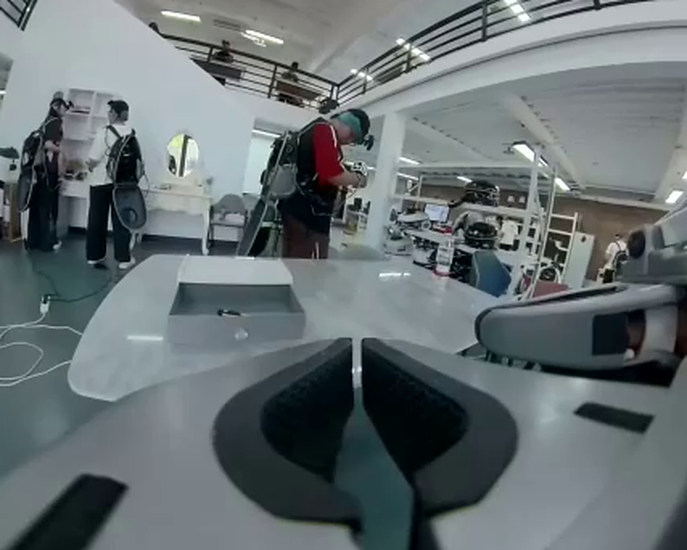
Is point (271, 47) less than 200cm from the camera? No
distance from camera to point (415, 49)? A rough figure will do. It's 266cm away.
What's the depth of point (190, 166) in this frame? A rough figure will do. The camera is 270cm from point (190, 166).
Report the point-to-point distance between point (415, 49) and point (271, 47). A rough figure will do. Best guess: 473cm.
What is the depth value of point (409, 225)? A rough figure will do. 295cm from the camera.
